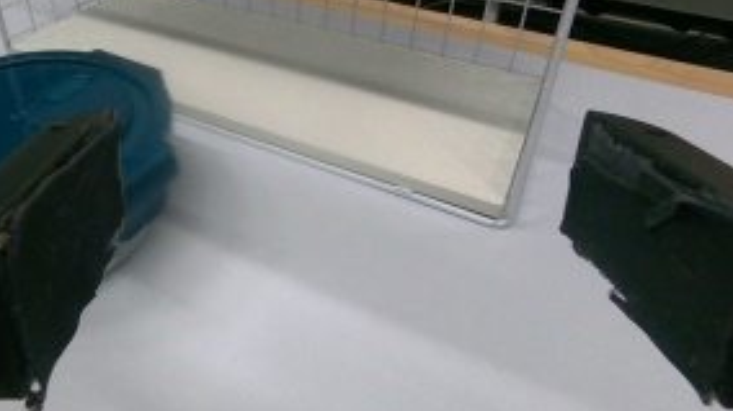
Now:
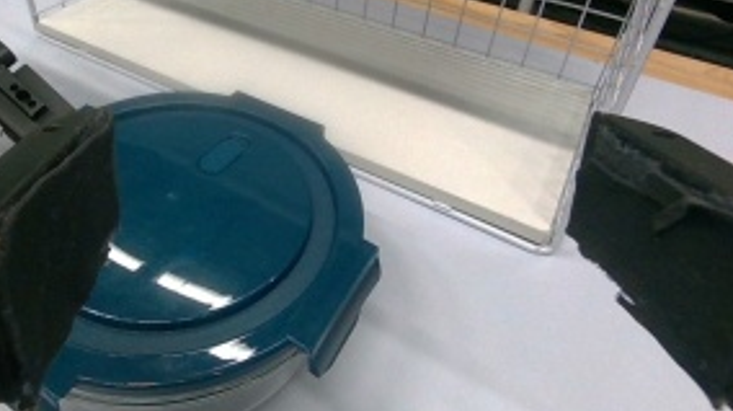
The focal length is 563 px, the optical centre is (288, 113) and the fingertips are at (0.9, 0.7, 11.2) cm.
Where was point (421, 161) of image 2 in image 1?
[382, 151]
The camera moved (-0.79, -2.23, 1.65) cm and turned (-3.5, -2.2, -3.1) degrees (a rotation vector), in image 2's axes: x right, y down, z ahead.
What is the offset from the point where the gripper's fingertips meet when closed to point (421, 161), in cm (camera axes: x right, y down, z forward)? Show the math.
Same point in image 1: (382, 151)
Lens distortion: small
With the camera's turn undone = (382, 151) rotated by (3.5, 2.2, 3.1) degrees = (403, 122)
Parallax in y = 122 − 161 = -39 px
Pixels from centre = 122 − 113 = 9 px
Depth = (focal length × move down − pixels from centre × move ahead) / parallax = (563 × (-2.23) − 9 × 1.65) / (-39) = (-1255.49 − 14.85) / (-39) = -1270.34 / (-39) = 32.6 cm
Right of the camera = (x − centre x) × depth / focal length = (421 − 288) × 32.6 / 563 = 7.7 cm
Down from the camera = (y − centre y) × depth / focal length = (161 − 113) × 32.6 / 563 = 2.8 cm
Offset = (right, down, depth) − fingertips = (7.7, 2.8, 32.6) − (0.9, 0.7, 11.2) = (6.8, 2.1, 21.4) cm
Between the fingers? no
